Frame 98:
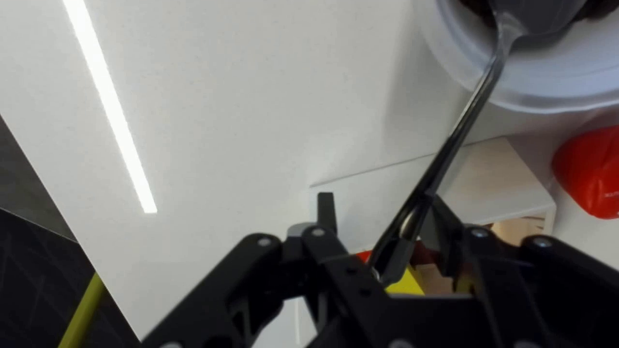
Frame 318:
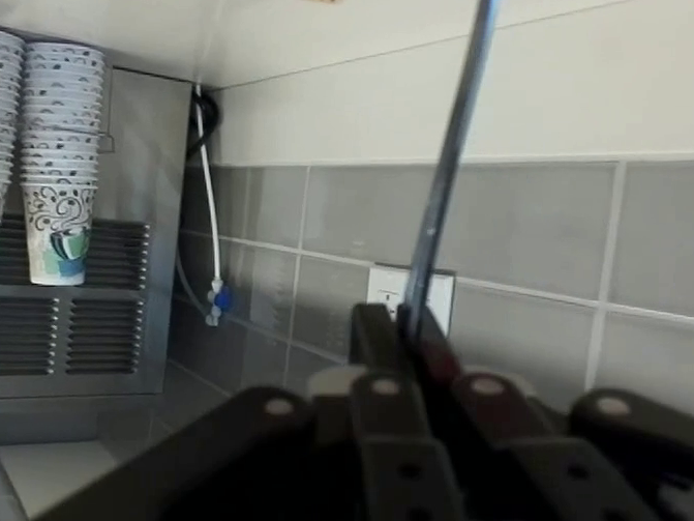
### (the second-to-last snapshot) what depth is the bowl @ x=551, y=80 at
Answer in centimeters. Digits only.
15.6

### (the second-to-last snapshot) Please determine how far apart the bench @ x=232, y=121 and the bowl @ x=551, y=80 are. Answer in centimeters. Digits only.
16.6

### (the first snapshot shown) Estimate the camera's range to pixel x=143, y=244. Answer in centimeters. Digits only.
29.0

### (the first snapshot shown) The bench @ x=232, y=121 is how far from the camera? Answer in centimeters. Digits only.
21.7

